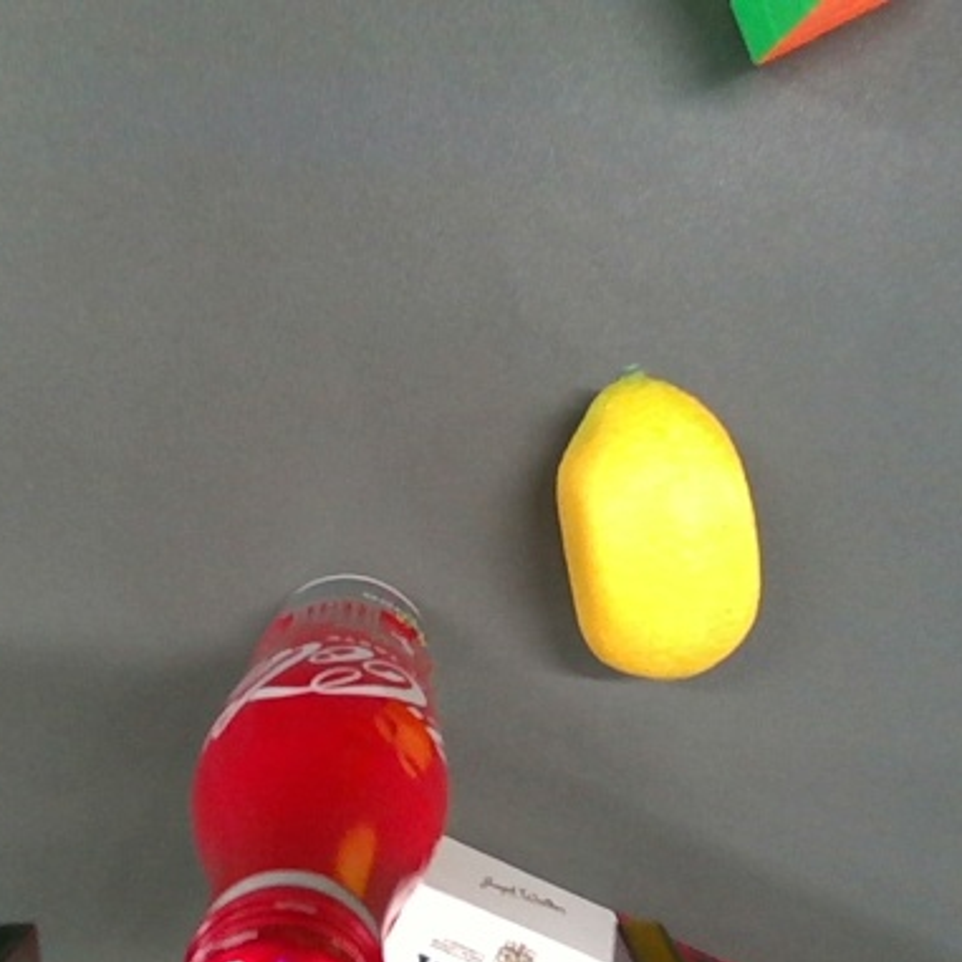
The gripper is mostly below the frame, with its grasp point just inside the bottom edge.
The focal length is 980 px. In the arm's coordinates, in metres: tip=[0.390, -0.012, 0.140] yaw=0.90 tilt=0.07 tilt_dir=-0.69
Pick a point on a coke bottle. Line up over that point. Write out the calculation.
Coke bottle: pixel (306, 847)
Spot straight below the gripper: (317, 941)
Offset right in the image ≈ -0.001 m
Offset up in the image ≈ 0.016 m
Image right, in the arm's axes = (cos(yaw), sin(yaw)) = (cos(0.90), sin(0.90)) = (0.622, 0.783)
Image up, in the arm's axes = (-sin(yaw), cos(yaw)) = (-0.783, 0.622)
Move = offset right * image right + offset up * image up = -0.001 * (0.622, 0.783) + 0.016 * (-0.783, 0.622) = (-0.013, 0.009) m
New position = tip + move = (0.390, -0.012) + (-0.013, 0.009) = (0.377, -0.003) m
Length of the move = sqrt((-0.013)^2 + 0.009^2) = 0.016 m
Lined up to begin with (within 0.02 m)? 0.016 < 0.02, so yes
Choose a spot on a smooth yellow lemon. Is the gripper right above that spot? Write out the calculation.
Smooth yellow lemon: pixel (660, 528)
Spot straight below the gripper: (317, 941)
Offset right in the image ≈ 0.082 m
Offset up in the image ≈ 0.052 m
Image right, in the arm's axes = (cos(yaw), sin(yaw)) = (cos(0.90), sin(0.90)) = (0.622, 0.783)
Image up, in the arm's axes = (-sin(yaw), cos(yaw)) = (-0.783, 0.622)
Move = offset right * image right + offset up * image up = 0.082 * (0.622, 0.783) + 0.052 * (-0.783, 0.622) = (0.010, 0.097) m
New position = tip + move = (0.390, -0.012) + (0.010, 0.097) = (0.400, 0.085) m
Length of the move = sqrt(0.010^2 + 0.097^2) = 0.098 m
Lined up (within 0.02 m)? 0.098 >= 0.02, so no
